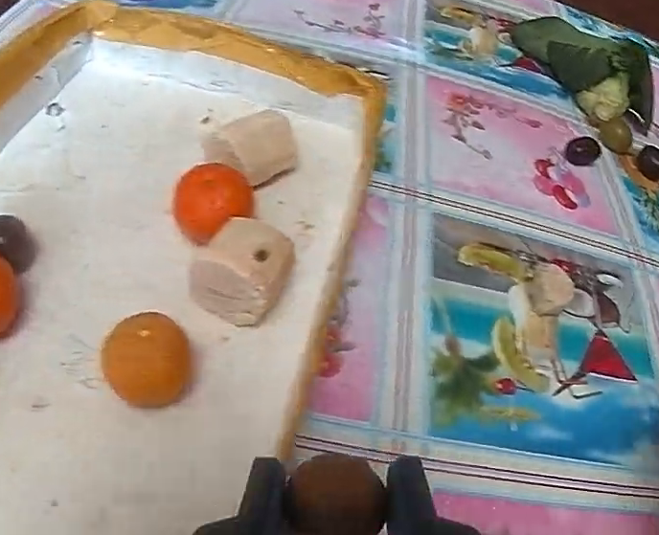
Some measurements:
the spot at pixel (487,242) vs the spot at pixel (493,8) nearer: the spot at pixel (487,242)
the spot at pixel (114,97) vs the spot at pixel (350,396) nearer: the spot at pixel (350,396)
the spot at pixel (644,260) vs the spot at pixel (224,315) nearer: the spot at pixel (224,315)
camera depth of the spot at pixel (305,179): 294 millimetres
